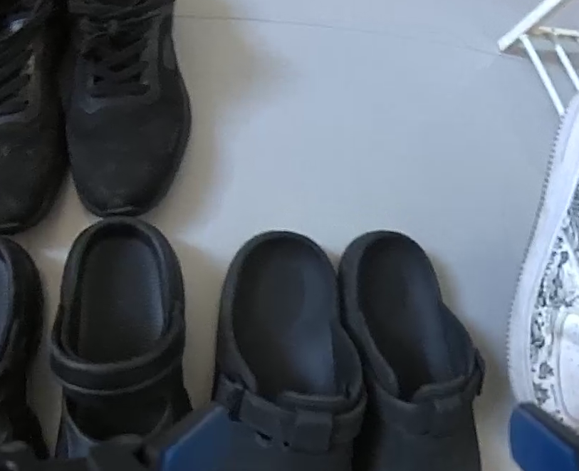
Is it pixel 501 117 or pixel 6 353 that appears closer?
pixel 6 353

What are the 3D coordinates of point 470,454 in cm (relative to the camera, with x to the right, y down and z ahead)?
(14.6, 18.0, 38.9)

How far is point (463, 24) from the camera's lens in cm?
64.1

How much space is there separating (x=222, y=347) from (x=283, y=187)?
176 mm

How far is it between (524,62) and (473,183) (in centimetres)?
24.2

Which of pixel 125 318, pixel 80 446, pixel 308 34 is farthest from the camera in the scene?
pixel 308 34

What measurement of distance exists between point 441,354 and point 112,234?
0.288 meters

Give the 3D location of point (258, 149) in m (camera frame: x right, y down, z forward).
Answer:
(-0.030, -0.081, 0.499)

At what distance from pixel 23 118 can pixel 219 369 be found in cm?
25.5

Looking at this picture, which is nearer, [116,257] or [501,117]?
[116,257]

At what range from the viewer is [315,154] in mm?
513

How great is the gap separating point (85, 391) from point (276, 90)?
352mm

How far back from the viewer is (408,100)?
0.568m

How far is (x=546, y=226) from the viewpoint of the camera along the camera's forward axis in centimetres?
38.0

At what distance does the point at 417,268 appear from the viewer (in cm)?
46.5

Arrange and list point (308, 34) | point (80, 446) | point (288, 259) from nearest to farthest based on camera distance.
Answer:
point (80, 446), point (288, 259), point (308, 34)

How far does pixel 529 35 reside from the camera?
619 millimetres

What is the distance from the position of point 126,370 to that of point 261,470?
12.1 cm

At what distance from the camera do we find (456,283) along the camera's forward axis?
0.503m

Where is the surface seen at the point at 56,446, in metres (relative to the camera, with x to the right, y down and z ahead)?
(-0.178, 0.149, 0.341)

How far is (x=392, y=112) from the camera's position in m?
0.555

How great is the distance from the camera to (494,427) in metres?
0.461

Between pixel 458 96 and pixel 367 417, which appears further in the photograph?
pixel 458 96
